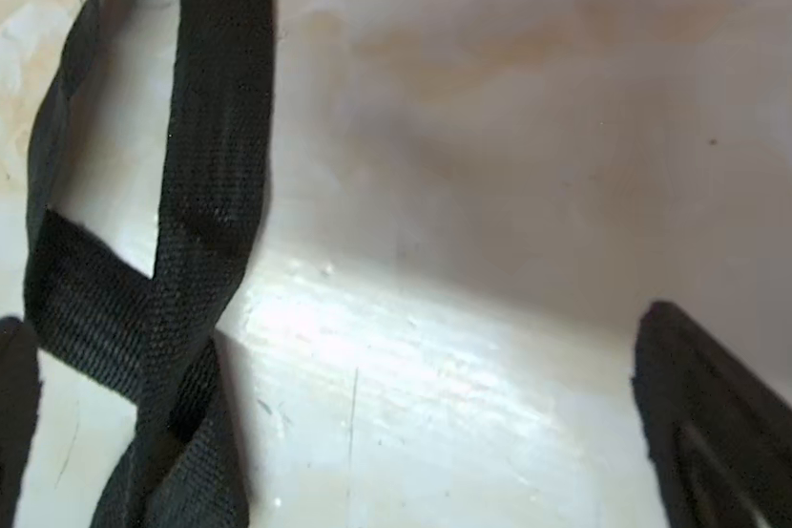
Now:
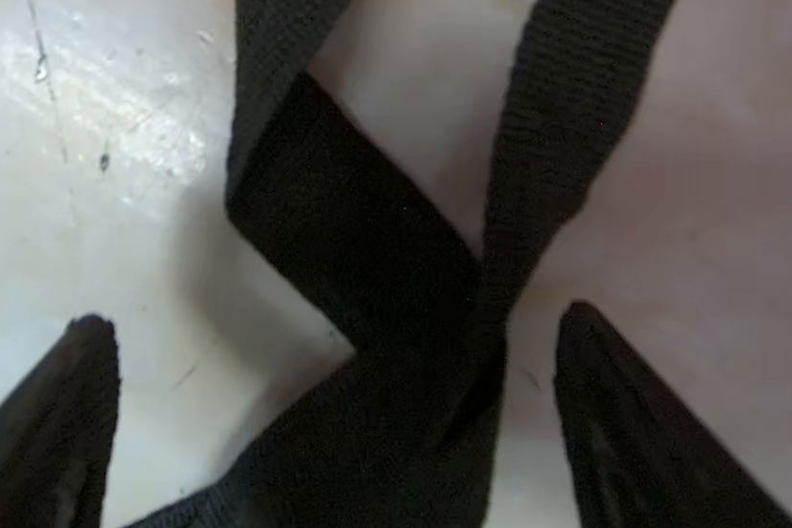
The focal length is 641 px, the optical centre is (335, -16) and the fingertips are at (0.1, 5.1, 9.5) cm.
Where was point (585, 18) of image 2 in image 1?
[210, 150]
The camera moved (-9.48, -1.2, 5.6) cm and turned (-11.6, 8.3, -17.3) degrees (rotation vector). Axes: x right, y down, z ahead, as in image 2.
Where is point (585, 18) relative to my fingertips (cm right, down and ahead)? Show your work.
In image 1: (210, 150)
Lens distortion: small
With the camera's turn undone = (210, 150) rotated by (11.6, -8.3, 17.3) degrees = (90, -37)
Parallax in x = 90 − 585 = -495 px
Pixels from centre = 90 − 335 = -245 px
Depth = (focal length × move right − pixels from centre × move ahead) ÷ parallax = (641 × (-9.48) − (-245) × 5.6) ÷ (-495) = (-6076.68 − (-1372)) ÷ (-495) = -4704.68 ÷ (-495) = 9.5 cm
Right of the camera = (x − centre x) × depth ÷ focal length = (585 − 335) × 9.5 ÷ 641 = 3.7 cm
Down from the camera = (y − centre y) × depth ÷ focal length = (18 − (-16)) × 9.5 ÷ 641 = 0.5 cm
Offset = (right, down, depth) − fingertips = (3.7, 0.5, 9.5) − (0.1, 5.1, 9.5) = (3.6, -4.6, 0.0) cm
Would the fingertips close on that exact spot? no
